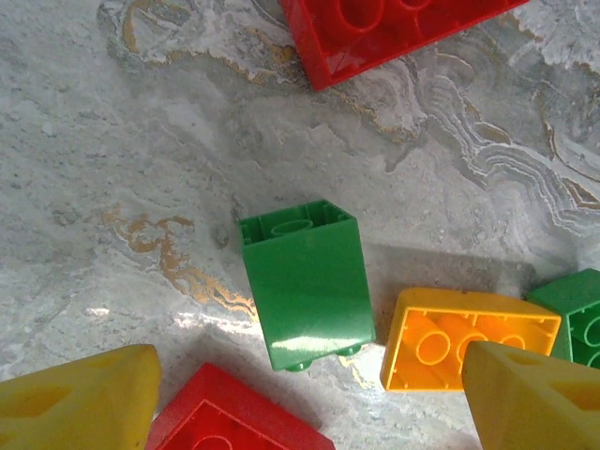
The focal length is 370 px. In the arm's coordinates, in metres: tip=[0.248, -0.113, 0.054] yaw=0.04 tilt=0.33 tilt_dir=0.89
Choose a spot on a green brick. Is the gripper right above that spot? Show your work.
Green brick: pixel (306, 281)
Going straight down, the gripper lands at: (301, 343)
Error right in the image ≈ 0.001 m
Error up in the image ≈ 0.019 m
Image right, in the arm's axes = (cos(yaw), sin(yaw)) = (cos(0.04), sin(0.04)) = (0.999, 0.040)
Image up, in the arm's axes = (-sin(yaw), cos(yaw)) = (-0.040, 0.999)
Move = error right · image right + error up · image up = 0.001 · (0.999, 0.040) + 0.019 · (-0.040, 0.999) = (0.000, 0.019) m
New position = tip + move = (0.248, -0.113) + (0.000, 0.019) = (0.248, -0.094) m
Distance to move = √(0.000² + 0.019²) = 0.019 m
Lined up (within 0.02 m)? 0.019 < 0.02, so yes
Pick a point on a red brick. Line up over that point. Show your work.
Red brick: pixel (394, 28)
Going straight down, the gripper lands at: (301, 343)
Error right in the image ≈ 0.029 m
Error up in the image ≈ 0.087 m
Image right, in the arm's axes = (cos(yaw), sin(yaw)) = (cos(0.04), sin(0.04)) = (0.999, 0.040)
Image up, in the arm's axes = (-sin(yaw), cos(yaw)) = (-0.040, 0.999)
Move = error right · image right + error up · image up = 0.029 · (0.999, 0.040) + 0.087 · (-0.040, 0.999) = (0.025, 0.088) m
New position = tip + move = (0.248, -0.113) + (0.025, 0.088) = (0.273, -0.025) m
Distance to move = √(0.025² + 0.088²) = 0.091 m
Lined up already (within 0.02 m)? 0.091 ≥ 0.02, so no
